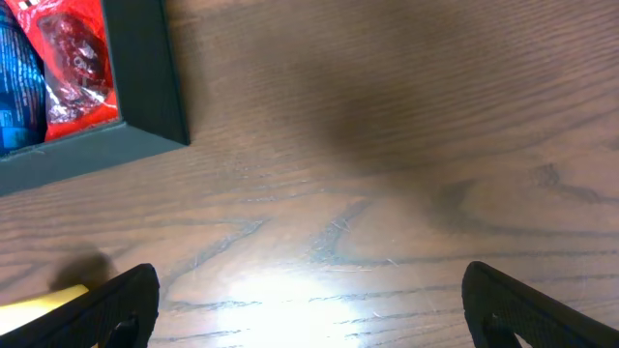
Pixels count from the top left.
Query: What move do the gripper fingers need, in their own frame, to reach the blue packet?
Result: left: 23.2 cm, up: 3.4 cm and forward: 18.7 cm
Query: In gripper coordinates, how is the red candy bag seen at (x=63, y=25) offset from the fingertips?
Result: left: 18.1 cm, up: 7.5 cm and forward: 18.0 cm
